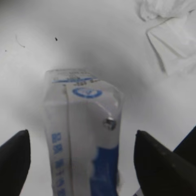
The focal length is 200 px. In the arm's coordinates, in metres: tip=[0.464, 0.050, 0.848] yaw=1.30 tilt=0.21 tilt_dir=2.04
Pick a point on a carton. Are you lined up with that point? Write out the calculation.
Carton: pixel (84, 122)
Where the gripper would land: (82, 146)
Gap right in the picture ≈ -0.004 m
Gap up in the picture ≈ 0.026 m
Picture right, in the arm's axes = (cos(yaw), sin(yaw)) = (cos(1.30), sin(1.30)) = (0.267, 0.964)
Picture up, in the arm's axes = (-sin(yaw), cos(yaw)) = (-0.964, 0.267)
Move = gap right · picture right + gap up · picture up = -0.004 · (0.267, 0.964) + 0.026 · (-0.964, 0.267) = (-0.026, 0.003) m
New position = tip + move = (0.464, 0.050) + (-0.026, 0.003) = (0.438, 0.053) m
Length of the move = √((-0.026)² + 0.003²) = 0.026 m
Lined up (within 0.02 m)? 0.026 ≥ 0.02, so no
